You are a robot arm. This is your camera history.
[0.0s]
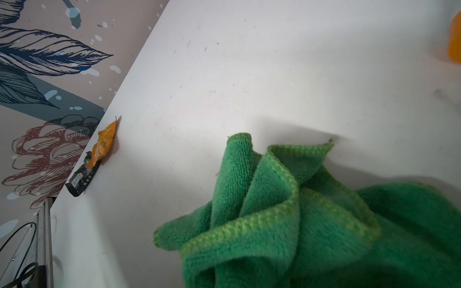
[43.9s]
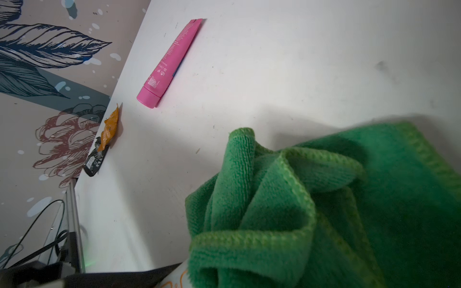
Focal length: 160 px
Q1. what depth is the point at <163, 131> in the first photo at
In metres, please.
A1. 0.207m or so.

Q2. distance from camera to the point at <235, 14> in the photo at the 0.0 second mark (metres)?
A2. Estimated at 0.194m.

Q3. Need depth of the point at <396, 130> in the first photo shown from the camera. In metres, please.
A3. The depth is 0.085m.

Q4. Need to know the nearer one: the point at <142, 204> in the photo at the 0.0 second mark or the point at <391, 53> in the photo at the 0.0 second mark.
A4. The closer one is the point at <391, 53> in the photo at the 0.0 second mark.

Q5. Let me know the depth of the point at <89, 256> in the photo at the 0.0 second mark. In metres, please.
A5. Estimated at 0.227m.

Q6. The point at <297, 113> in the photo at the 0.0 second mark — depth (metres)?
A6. Close to 0.114m.

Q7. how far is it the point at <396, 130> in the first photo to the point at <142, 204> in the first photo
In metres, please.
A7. About 0.228m, straight-line.

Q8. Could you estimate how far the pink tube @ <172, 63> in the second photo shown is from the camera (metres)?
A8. It's 0.227m away.

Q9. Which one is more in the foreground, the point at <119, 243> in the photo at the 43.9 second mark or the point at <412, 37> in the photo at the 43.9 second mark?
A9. Should be the point at <412, 37> in the photo at the 43.9 second mark.

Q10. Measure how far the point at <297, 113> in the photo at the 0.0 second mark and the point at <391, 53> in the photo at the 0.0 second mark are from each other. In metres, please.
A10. They're about 0.059m apart.

